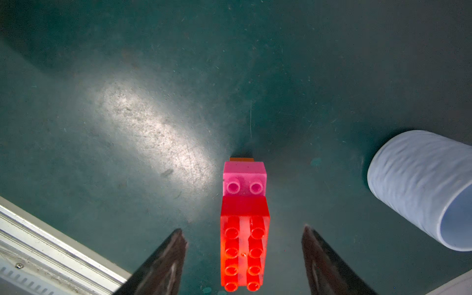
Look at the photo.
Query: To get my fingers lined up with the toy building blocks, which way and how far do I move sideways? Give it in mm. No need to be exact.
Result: 4 mm to the right
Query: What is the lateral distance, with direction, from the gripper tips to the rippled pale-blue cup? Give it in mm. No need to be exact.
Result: 194 mm to the right
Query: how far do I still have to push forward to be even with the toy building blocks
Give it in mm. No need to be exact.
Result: 15 mm
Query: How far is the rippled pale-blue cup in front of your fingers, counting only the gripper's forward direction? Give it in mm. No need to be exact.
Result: 81 mm
